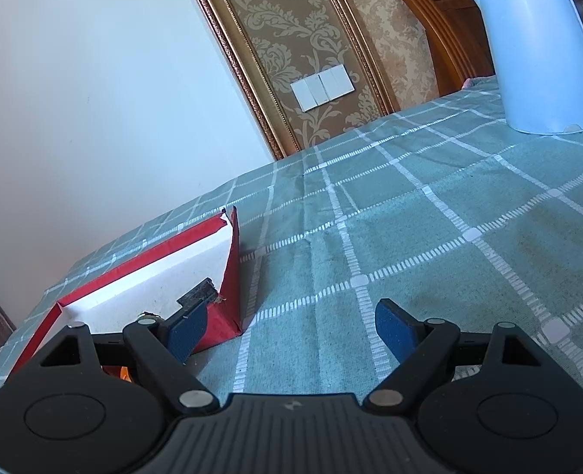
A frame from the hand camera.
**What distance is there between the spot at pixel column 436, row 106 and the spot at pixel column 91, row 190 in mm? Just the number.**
961

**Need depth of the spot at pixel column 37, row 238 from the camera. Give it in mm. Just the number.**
845

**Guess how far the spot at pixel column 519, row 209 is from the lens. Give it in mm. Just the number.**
201

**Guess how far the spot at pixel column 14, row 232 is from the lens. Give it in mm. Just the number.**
812

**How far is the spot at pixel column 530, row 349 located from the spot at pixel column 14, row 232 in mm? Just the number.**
1268

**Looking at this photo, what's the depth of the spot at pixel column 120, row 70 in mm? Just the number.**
765

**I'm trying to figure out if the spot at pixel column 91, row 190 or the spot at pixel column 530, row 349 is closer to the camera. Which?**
spot at pixel column 530, row 349

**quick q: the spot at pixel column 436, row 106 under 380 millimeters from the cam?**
no

